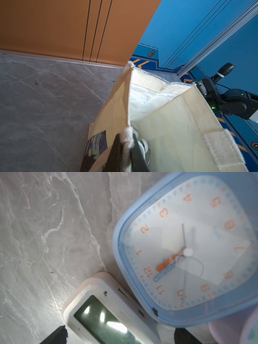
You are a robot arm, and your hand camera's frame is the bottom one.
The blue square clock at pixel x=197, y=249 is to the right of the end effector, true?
yep
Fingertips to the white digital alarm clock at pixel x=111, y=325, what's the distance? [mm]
Around 11 mm, I'd say.
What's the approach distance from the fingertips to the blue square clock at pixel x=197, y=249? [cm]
1.2 cm more.
